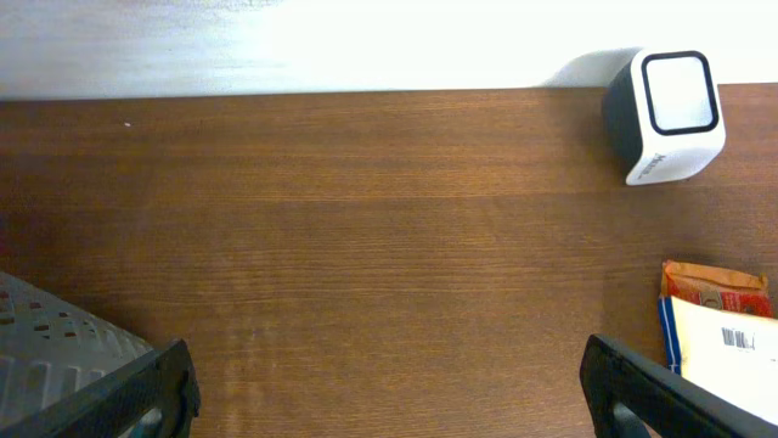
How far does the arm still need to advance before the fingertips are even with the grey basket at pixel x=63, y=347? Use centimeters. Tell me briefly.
Approx. 9.3 cm.
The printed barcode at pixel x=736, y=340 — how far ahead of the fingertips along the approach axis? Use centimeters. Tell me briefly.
Looks like 18.9 cm.
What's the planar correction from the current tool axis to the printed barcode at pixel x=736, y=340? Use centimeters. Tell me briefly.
Go 29.9 cm right and 17.0 cm down.
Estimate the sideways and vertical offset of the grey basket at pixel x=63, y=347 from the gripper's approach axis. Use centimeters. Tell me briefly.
It's 18.1 cm left and 8.7 cm down.
